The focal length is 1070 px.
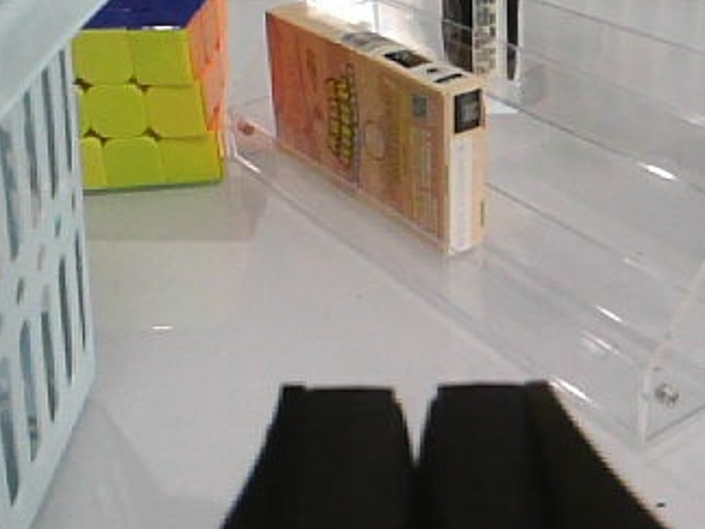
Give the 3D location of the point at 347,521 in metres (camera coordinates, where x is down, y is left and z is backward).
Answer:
(0.021, 0.000, -0.090)

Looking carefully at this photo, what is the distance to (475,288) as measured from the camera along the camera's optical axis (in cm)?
47.9

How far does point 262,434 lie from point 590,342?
13.9 cm

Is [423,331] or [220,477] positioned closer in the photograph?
[220,477]

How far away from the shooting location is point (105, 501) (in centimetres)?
37.8

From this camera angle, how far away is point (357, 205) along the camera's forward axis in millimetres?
544

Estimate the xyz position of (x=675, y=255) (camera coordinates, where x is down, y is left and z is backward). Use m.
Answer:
(-0.004, -0.150, -0.494)

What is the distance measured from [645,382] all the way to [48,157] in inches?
8.36

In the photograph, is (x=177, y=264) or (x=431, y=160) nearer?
(x=431, y=160)

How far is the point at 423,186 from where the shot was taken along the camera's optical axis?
0.487 metres

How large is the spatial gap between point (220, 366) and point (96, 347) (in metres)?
0.056

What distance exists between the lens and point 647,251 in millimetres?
499

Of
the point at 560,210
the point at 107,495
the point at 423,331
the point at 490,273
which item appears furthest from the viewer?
the point at 560,210

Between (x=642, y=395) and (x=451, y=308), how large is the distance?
0.109m

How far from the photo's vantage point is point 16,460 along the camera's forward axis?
33.4 centimetres

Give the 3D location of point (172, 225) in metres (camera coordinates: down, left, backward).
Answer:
(-0.020, 0.090, -0.544)

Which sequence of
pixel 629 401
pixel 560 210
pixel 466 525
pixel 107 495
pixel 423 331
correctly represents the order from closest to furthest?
pixel 466 525, pixel 107 495, pixel 629 401, pixel 423 331, pixel 560 210

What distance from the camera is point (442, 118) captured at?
45.7 centimetres

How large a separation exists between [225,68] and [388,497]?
0.536m

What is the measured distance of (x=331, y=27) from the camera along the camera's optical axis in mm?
529

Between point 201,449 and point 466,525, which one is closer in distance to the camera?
point 466,525

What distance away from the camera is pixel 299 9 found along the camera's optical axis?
55.9cm

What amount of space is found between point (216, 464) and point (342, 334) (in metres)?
0.088
